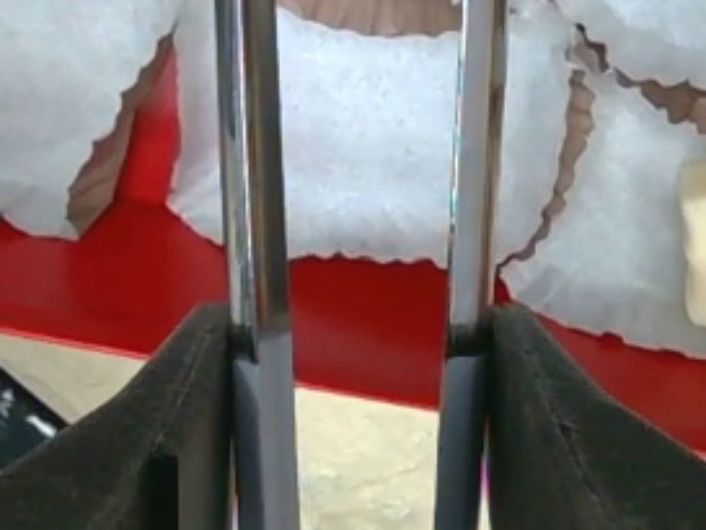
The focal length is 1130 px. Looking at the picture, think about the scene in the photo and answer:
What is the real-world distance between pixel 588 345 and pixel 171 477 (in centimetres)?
17.8

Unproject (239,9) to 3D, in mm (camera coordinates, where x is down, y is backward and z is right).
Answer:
(-28, -123, -12)

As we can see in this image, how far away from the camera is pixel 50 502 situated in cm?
8.4

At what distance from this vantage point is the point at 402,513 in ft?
1.069

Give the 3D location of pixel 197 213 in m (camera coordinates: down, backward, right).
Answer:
(-0.012, -0.268, -0.037)

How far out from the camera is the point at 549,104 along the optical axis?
0.238 m

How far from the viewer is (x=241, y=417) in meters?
0.128

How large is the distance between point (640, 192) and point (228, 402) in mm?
157

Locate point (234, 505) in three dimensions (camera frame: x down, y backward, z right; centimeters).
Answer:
(2.7, -12.8, -1.3)

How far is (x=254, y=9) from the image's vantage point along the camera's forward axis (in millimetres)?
123

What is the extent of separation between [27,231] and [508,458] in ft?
0.553

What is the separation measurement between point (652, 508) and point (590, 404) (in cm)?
2.4

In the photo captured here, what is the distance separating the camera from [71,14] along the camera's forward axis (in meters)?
0.240

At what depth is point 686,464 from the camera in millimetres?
91

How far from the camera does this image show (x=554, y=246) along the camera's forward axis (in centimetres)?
26.3

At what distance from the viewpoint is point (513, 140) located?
0.245m

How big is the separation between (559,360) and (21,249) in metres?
0.166
